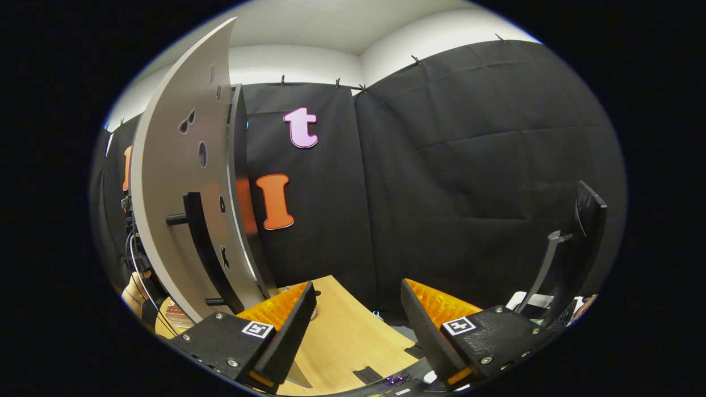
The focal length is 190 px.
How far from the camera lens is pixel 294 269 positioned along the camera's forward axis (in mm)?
832

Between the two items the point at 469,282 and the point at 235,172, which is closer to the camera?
the point at 235,172

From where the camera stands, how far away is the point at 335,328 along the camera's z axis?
460 mm

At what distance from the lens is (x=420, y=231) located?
760 millimetres

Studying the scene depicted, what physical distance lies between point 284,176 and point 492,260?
989 millimetres

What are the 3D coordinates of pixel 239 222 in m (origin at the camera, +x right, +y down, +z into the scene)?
(-0.267, 0.063, 0.357)

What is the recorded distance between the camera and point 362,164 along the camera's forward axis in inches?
41.18

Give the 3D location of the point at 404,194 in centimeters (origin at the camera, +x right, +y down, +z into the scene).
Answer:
(25.0, -2.4, 83.0)

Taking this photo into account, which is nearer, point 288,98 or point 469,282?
point 469,282

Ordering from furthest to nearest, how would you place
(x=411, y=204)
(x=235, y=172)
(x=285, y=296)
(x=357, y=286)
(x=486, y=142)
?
(x=357, y=286) > (x=411, y=204) > (x=486, y=142) > (x=235, y=172) > (x=285, y=296)

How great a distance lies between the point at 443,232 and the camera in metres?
0.662

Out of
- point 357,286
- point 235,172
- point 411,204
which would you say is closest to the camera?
point 235,172

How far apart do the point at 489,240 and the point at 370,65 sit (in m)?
2.082

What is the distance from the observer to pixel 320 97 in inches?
36.34

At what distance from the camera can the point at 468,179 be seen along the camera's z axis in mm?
557

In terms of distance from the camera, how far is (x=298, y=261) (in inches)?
33.38

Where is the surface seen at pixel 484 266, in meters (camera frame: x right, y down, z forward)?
(0.500, 0.295, 0.498)

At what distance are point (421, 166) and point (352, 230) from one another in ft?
1.795

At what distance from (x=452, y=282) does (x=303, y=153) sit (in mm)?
1011

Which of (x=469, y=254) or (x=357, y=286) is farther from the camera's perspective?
(x=357, y=286)

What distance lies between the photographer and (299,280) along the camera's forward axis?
0.845 meters

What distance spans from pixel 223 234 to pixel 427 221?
736mm

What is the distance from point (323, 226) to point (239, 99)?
0.762 meters
